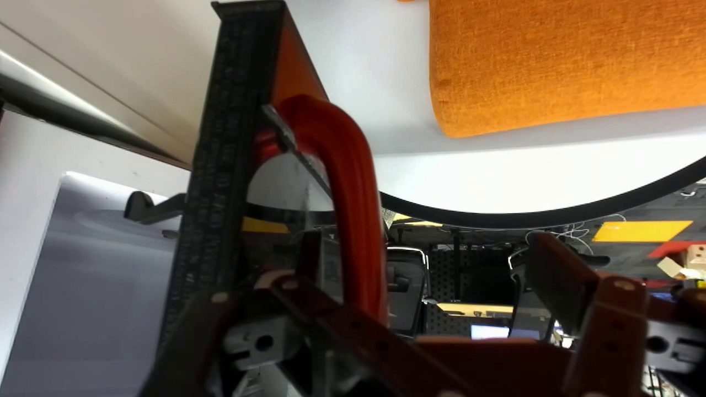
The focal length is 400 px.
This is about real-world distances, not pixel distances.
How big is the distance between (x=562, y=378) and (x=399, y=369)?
0.118 ft

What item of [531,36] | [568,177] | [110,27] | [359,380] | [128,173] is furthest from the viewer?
[568,177]

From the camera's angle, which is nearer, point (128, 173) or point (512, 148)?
point (128, 173)

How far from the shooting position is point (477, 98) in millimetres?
580

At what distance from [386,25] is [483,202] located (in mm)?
355

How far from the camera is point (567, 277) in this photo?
135mm

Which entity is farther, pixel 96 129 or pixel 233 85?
pixel 96 129

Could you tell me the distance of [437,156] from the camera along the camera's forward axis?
27.60 inches

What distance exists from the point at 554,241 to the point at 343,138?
8.9cm

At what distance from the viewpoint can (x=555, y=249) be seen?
0.15 metres

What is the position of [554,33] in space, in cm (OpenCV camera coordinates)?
(25.1, -21.0, 51.2)

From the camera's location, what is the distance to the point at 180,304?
138 millimetres

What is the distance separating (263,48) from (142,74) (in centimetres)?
18.0

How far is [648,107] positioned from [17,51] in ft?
2.24

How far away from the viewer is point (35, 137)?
27.0cm

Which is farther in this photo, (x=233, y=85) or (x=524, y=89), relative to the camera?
(x=524, y=89)

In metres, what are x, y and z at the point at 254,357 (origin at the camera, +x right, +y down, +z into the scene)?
(-0.028, 0.044, 0.115)

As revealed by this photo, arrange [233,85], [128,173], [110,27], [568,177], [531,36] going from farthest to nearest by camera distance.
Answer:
[568,177]
[531,36]
[128,173]
[110,27]
[233,85]

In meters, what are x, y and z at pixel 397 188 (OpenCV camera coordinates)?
(0.079, -0.022, 0.745)

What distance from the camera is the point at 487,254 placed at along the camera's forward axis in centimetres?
258.6

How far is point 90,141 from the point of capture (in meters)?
0.29

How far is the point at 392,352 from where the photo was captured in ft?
0.27

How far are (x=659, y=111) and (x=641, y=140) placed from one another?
4.5 cm
